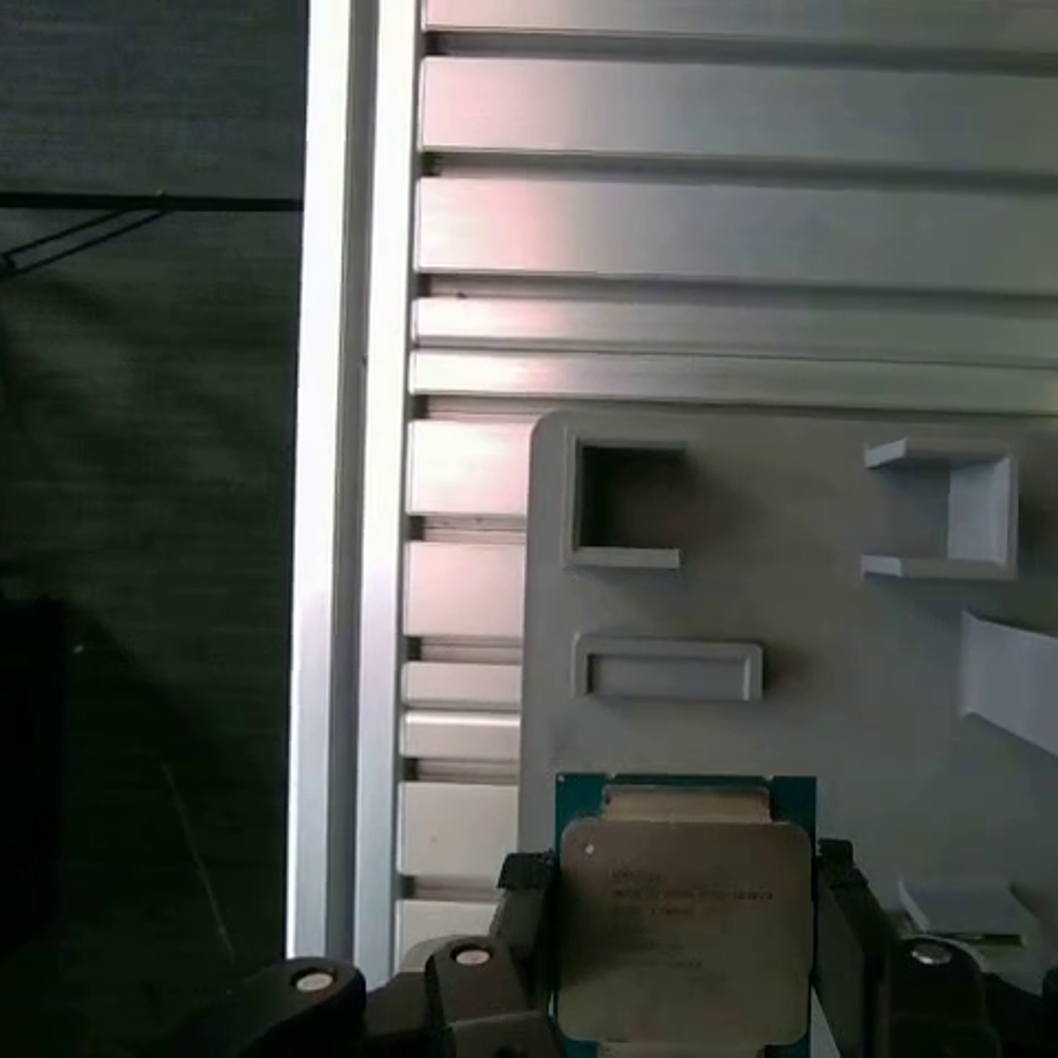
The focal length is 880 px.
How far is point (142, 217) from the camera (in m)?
1.07
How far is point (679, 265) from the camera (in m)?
0.29
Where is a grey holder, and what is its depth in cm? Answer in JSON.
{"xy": [957, 483], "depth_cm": 27.3}
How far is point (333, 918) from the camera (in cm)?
29.2
